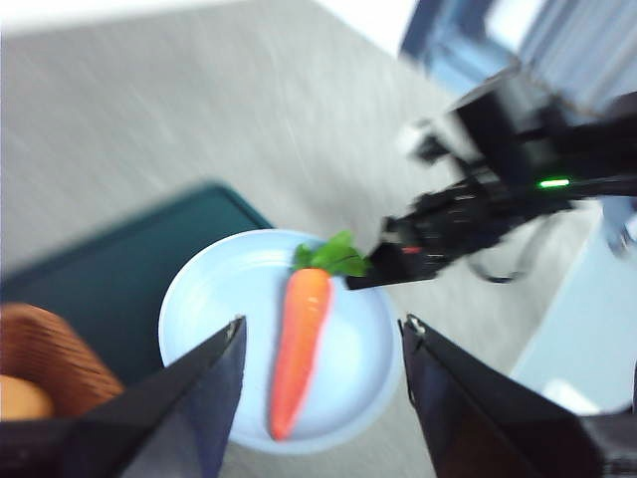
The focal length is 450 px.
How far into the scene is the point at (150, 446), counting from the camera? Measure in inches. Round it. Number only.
3
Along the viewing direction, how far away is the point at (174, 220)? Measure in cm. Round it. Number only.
50
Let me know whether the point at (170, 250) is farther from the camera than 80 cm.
no
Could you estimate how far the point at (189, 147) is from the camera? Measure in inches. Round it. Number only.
23
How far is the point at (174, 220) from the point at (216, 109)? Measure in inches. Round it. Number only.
9
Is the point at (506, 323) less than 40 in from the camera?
yes
